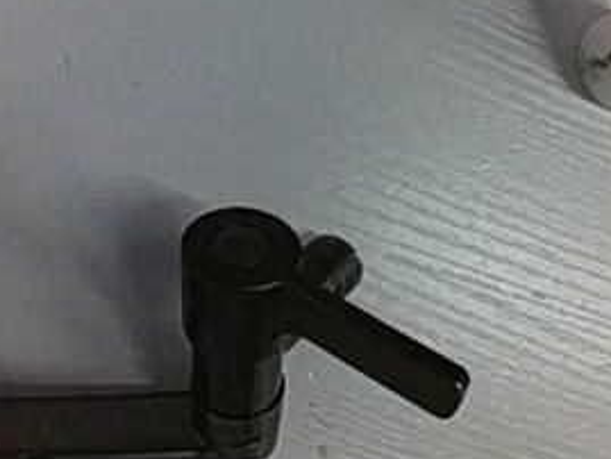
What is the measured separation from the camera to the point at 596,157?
0.266 m

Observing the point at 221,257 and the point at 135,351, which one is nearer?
the point at 221,257

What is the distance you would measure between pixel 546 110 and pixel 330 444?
13.8 cm

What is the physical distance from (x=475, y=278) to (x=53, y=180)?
14.4 cm

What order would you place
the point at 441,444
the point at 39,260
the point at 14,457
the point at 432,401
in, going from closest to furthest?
1. the point at 432,401
2. the point at 14,457
3. the point at 39,260
4. the point at 441,444

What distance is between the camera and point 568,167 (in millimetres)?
265

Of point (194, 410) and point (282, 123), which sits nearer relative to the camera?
point (194, 410)

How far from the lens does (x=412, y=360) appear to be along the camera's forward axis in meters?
0.170

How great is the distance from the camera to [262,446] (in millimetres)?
230

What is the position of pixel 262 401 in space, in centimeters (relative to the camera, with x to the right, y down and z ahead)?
(-1.2, 4.8, 21.4)

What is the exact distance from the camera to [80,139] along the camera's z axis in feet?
0.793

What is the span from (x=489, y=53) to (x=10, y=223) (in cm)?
17.2

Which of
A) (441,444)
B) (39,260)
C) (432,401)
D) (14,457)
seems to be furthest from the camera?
(441,444)

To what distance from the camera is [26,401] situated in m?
0.231

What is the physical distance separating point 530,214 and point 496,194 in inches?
0.58

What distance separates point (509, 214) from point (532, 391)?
65 millimetres

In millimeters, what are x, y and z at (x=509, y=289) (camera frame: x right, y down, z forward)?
(71, 22, 263)

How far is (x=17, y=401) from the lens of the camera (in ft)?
0.759

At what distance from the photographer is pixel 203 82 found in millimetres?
246

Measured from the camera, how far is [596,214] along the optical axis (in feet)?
0.874

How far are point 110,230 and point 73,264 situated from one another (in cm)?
1.6

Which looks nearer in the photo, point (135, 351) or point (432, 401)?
point (432, 401)

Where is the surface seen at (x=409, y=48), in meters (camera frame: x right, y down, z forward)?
(0.035, -0.061, 0.255)
